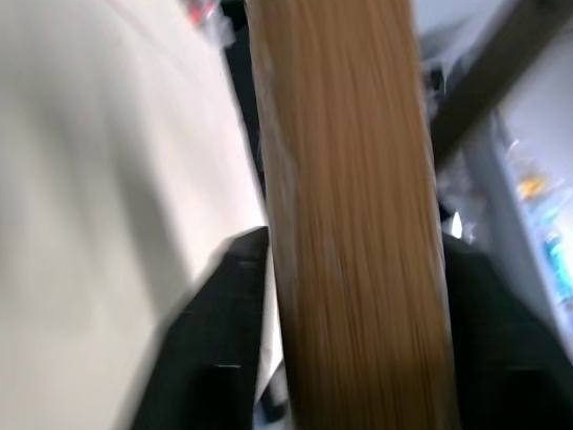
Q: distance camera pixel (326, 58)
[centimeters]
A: about 6.8 cm
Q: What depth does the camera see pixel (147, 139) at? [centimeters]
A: about 33.5 cm
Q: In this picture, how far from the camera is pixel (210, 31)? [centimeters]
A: about 67.0 cm
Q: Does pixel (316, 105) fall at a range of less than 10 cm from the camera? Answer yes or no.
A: yes
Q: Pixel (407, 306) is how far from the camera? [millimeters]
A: about 62 mm
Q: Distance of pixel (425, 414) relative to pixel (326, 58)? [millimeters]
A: about 58 mm
